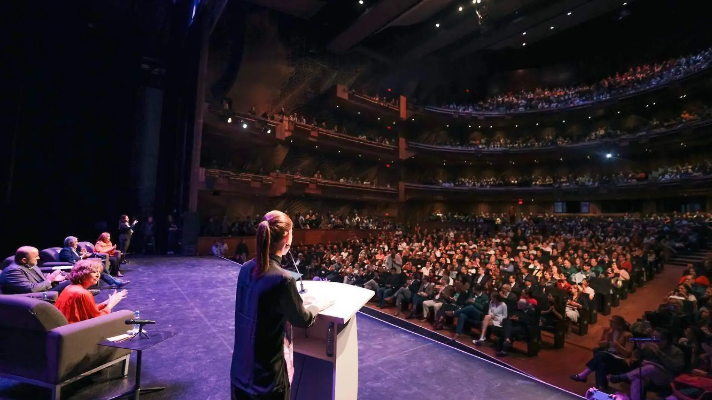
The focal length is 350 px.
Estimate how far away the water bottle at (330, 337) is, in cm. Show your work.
Endpoints: (331, 321), (330, 357)
Real size ~ 18.3 cm
Apparent size = sqrt((331 - 330)**2 + (357 - 321)**2) = 36 px
Depth = focal length * real size / apparent size = 350 * 18.3 / 36 = 177.9 cm
